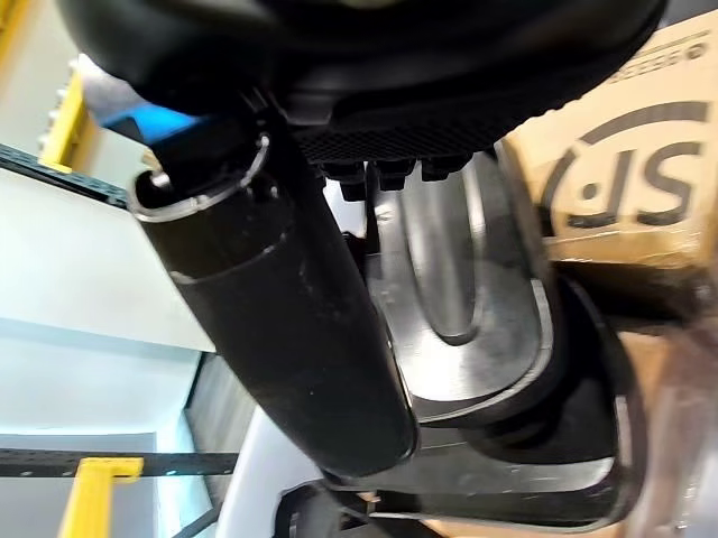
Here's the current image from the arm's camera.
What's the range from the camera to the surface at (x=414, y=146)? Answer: 7.0 centimeters
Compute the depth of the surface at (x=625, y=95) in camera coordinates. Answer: 19.8 centimeters
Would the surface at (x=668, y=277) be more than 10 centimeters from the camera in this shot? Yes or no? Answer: yes
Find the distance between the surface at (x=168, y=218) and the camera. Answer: 5.2 centimeters
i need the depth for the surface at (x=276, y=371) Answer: 6.8 centimeters
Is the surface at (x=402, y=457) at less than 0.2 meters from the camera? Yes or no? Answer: yes
